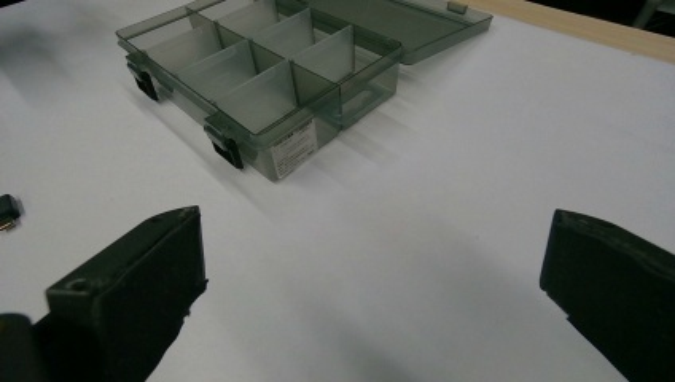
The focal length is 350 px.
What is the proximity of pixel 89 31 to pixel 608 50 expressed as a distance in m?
0.521

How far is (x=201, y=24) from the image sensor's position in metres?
0.302

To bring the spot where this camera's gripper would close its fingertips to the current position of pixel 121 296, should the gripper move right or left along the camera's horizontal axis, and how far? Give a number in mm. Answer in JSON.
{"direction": "left", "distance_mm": 46}

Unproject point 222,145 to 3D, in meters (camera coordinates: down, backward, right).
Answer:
(-0.028, -0.213, -0.071)

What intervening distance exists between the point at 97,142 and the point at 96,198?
0.198ft

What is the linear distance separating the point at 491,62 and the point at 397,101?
0.095 m

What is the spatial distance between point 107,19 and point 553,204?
1.616ft

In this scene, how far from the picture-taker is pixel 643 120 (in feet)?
0.758

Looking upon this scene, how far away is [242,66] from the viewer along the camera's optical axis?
0.269 metres

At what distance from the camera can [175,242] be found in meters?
0.075

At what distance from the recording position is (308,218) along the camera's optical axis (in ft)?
0.665

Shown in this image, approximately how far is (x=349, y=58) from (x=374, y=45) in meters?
0.028

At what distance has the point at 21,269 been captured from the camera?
0.641 ft

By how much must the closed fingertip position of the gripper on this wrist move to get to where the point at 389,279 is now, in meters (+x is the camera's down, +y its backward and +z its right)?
(0.038, -0.063, 0.018)

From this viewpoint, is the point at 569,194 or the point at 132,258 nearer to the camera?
the point at 132,258

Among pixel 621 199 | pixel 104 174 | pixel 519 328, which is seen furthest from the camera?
pixel 104 174

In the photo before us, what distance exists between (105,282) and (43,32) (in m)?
0.489

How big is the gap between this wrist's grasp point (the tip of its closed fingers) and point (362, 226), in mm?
86

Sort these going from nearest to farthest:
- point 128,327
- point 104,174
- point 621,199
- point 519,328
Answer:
1. point 128,327
2. point 519,328
3. point 621,199
4. point 104,174

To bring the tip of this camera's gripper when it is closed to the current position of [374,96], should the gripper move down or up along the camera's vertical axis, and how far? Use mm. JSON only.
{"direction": "up", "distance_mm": 74}

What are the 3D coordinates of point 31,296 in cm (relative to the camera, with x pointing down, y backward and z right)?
(5.7, -18.4, -16.4)

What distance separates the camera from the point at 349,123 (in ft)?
0.801

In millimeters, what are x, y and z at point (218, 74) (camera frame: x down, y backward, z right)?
(-87, -258, -88)

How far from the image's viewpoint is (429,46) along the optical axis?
279mm

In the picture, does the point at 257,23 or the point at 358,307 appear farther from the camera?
the point at 257,23

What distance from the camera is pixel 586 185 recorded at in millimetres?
202

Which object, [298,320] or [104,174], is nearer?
[298,320]
